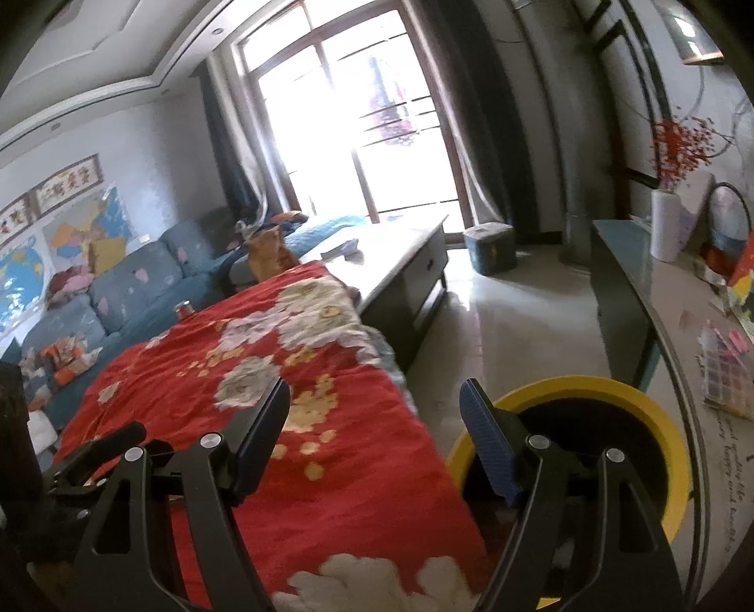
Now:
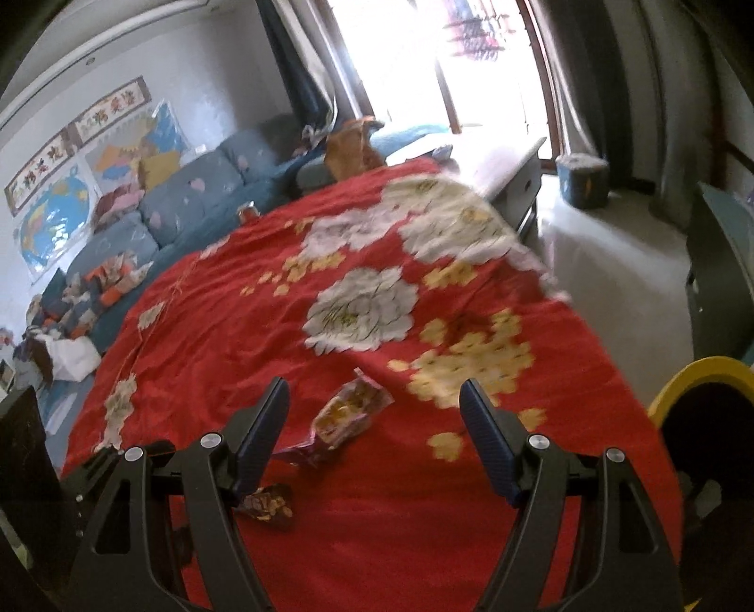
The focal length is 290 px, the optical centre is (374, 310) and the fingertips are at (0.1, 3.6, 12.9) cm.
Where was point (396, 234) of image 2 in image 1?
[276, 331]
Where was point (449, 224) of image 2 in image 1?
[311, 320]
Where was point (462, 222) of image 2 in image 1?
[319, 318]
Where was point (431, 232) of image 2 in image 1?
[298, 327]
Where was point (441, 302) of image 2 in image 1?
[291, 374]
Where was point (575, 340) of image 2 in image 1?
[370, 387]
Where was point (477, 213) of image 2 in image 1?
[331, 309]
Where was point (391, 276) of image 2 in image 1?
[267, 361]
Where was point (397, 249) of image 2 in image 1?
[274, 341]
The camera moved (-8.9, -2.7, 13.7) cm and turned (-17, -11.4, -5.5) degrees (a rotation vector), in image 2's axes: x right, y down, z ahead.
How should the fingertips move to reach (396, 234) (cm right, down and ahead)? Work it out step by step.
Same point in image 1: (276, 331)
Lens distortion: too large to triangulate
Depth by eye ≈ 32.4 cm
Right of the camera ≈ 2.5 cm
Down from the camera ≈ -8.7 cm
From the fingertips = (right, down, depth) - fingertips = (2.5, -8.7, 32.4) - (0.1, 3.6, 12.9) = (2.4, -12.3, 19.5) cm
Between the fingers? no
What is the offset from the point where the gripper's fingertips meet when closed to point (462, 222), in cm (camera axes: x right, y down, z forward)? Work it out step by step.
Same point in image 1: (319, 318)
Lens distortion: too large to triangulate
Depth by eye ≈ 29.9 cm
Right of the camera ≈ 9.7 cm
Down from the camera ≈ -9.7 cm
From the fingertips = (right, down, depth) - fingertips = (9.7, -9.7, 29.9) - (0.1, 3.6, 12.9) = (9.6, -13.3, 17.0) cm
Between the fingers? no
